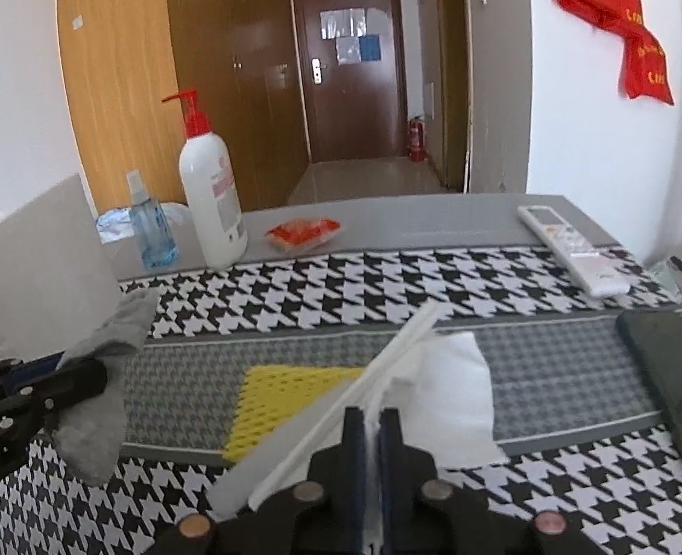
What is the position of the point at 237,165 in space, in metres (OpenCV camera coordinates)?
(-0.546, -0.593, 1.835)

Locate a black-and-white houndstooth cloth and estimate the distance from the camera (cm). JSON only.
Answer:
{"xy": [580, 491], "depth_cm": 14.0}

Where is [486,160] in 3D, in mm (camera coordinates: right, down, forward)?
(698, -591, 1654)

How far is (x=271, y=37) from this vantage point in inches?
93.75

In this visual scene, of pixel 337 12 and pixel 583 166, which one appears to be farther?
pixel 337 12

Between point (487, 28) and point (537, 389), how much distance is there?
5.665 ft

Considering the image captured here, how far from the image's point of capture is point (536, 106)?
104.4cm

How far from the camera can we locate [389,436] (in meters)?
0.094

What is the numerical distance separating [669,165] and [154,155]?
7.019 feet

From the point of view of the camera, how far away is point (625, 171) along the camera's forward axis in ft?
3.593

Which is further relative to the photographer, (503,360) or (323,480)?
(503,360)

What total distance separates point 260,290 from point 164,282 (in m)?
0.138

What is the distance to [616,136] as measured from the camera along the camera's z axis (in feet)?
3.394

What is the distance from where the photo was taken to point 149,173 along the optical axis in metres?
1.380

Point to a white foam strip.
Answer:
(345, 394)

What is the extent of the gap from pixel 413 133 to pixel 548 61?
8.309ft

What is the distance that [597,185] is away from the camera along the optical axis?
45.24 inches

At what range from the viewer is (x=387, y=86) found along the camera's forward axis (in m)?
3.336

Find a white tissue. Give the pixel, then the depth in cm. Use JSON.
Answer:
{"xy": [447, 389], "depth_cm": 11.9}

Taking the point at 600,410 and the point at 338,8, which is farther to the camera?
the point at 338,8
